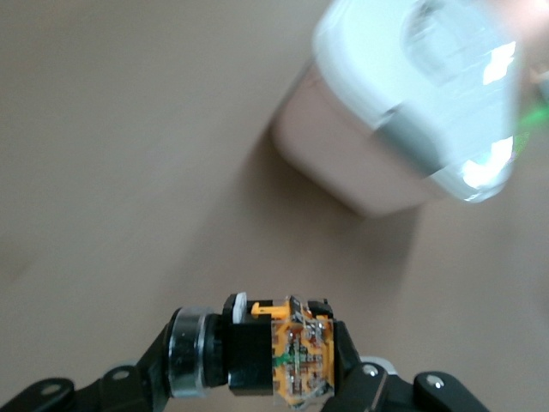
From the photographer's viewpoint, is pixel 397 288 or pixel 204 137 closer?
pixel 204 137

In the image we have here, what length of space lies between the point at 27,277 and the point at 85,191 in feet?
0.27

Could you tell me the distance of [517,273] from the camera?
0.56 meters

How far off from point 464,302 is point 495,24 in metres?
0.36

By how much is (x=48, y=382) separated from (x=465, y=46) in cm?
43.7

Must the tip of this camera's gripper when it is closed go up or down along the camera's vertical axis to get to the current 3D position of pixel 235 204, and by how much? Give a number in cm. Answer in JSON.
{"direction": "up", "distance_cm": 6.8}

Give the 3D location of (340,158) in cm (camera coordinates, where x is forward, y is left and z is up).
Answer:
(34.8, -6.7, 5.4)

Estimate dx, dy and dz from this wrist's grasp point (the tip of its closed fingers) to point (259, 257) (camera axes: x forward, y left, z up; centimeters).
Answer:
(18.5, 0.8, 1.3)

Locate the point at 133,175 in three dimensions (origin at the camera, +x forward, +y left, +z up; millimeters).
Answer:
(315, 137, 33)

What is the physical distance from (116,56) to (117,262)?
0.22m

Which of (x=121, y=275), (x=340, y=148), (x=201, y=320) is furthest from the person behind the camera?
(x=340, y=148)

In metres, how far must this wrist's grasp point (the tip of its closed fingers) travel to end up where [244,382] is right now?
0.04

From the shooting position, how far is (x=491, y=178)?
31.2 centimetres

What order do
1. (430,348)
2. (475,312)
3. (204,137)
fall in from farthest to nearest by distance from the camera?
(475,312) → (430,348) → (204,137)

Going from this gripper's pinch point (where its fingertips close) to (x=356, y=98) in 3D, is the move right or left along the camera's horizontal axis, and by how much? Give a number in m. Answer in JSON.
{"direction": "right", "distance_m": 0.074}

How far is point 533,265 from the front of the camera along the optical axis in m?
0.58

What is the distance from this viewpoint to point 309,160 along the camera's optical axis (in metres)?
0.39

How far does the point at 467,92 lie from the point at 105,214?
14.55 inches

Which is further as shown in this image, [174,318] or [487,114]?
[487,114]

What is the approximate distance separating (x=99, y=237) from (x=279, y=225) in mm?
179

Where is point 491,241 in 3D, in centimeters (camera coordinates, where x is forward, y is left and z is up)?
(54.8, -35.5, -5.3)

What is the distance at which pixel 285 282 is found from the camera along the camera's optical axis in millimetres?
353

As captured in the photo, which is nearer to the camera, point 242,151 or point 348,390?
point 348,390

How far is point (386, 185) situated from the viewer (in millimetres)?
345

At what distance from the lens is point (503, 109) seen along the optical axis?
360mm

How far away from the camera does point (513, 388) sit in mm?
462

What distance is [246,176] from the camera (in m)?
0.37
